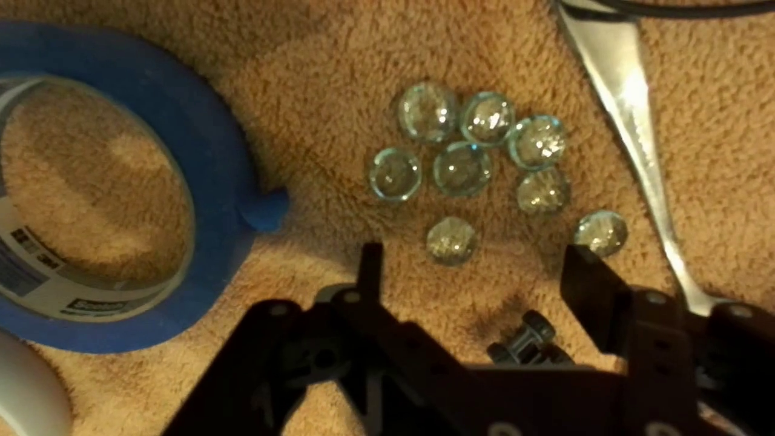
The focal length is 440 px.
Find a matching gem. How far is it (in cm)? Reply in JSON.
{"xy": [600, 232], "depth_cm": 16.4}
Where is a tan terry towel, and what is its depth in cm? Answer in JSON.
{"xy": [315, 122], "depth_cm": 14.9}
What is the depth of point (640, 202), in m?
0.160
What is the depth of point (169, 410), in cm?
19.6
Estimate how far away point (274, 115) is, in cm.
14.7
